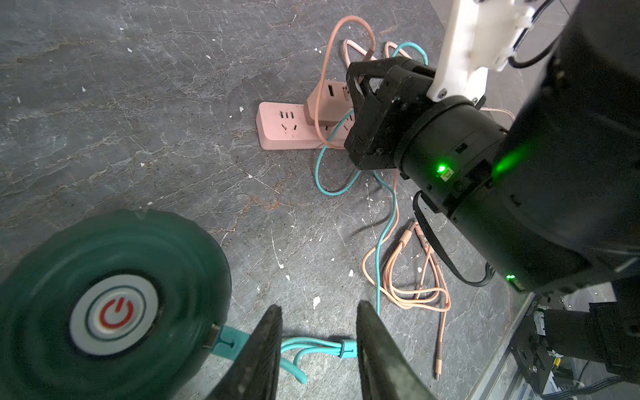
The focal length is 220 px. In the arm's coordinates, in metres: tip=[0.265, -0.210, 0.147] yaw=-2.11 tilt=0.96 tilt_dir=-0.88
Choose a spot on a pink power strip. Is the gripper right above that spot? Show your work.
Pink power strip: at (285, 132)
Going straight down, the gripper lands at: (256, 305)
Offset right in the picture ~ 0.007 m
Offset up in the picture ~ 0.162 m
Picture right, in the arm's axes = (cos(yaw), sin(yaw)) = (cos(-2.11), sin(-2.11)) = (-0.513, -0.858)
Picture up, in the arm's axes = (-sin(yaw), cos(yaw)) = (0.858, -0.513)
Move = offset right * picture right + offset up * picture up = 0.007 * (-0.513, -0.858) + 0.162 * (0.858, -0.513) = (0.135, -0.089) m
New position = tip + move = (0.265, -0.210) + (0.135, -0.089) = (0.400, -0.299) m
Distance to move = sqrt(0.135**2 + (-0.089)**2) = 0.162 m
Lined up (within 0.02 m)? 0.162 >= 0.02, so no
